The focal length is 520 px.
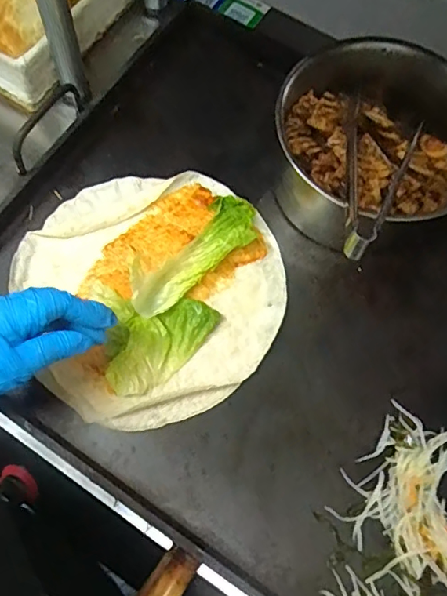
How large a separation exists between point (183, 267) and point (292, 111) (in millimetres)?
204

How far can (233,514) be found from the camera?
0.453 metres

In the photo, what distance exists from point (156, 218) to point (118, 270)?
0.071 metres

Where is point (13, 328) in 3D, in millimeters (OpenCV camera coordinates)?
(-149, 22, 357)

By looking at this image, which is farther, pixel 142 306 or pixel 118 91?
pixel 118 91

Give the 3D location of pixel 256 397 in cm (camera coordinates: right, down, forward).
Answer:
(3.0, 9.2, 48.4)

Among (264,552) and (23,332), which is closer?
(23,332)

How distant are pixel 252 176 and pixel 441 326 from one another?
0.848 ft

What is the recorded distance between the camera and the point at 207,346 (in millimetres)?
493

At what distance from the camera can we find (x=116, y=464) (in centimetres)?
45.7

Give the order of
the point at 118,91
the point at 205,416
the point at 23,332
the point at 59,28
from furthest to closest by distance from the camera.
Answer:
the point at 118,91, the point at 59,28, the point at 205,416, the point at 23,332

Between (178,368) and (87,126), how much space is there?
0.303m

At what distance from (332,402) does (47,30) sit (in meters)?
0.474

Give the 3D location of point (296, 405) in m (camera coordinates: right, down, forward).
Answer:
(0.067, 0.100, 0.487)

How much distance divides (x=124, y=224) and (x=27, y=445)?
34.2 centimetres

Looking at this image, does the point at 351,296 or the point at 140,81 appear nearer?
the point at 351,296

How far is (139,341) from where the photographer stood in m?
0.478

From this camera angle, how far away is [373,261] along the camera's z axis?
22.01 inches

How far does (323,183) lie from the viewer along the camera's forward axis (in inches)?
20.13

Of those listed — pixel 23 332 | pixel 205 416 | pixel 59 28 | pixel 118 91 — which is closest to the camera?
pixel 23 332

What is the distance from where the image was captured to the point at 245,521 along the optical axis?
45.2 centimetres

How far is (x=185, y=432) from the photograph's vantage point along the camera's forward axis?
469 mm

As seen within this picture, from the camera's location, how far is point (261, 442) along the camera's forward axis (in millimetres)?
475
